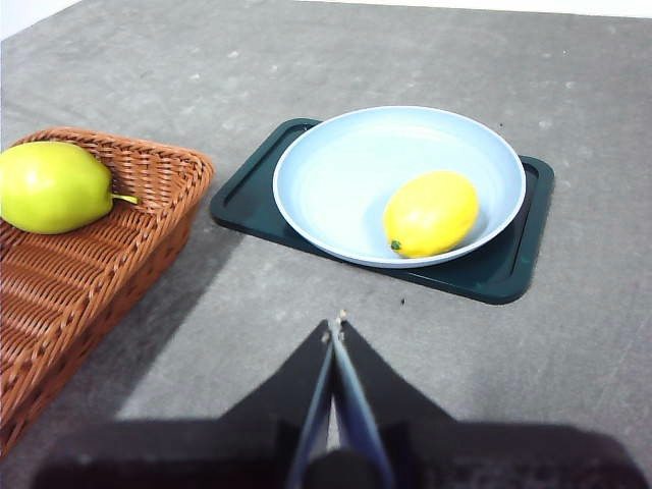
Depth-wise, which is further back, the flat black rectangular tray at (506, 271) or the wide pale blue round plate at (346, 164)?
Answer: The wide pale blue round plate.
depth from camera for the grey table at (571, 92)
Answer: 480 millimetres.
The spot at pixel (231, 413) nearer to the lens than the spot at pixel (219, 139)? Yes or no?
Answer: Yes.
